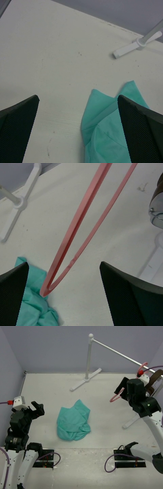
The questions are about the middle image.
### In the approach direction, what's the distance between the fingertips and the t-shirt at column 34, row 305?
0.045 m.

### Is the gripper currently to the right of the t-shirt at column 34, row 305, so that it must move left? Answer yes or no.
Yes.

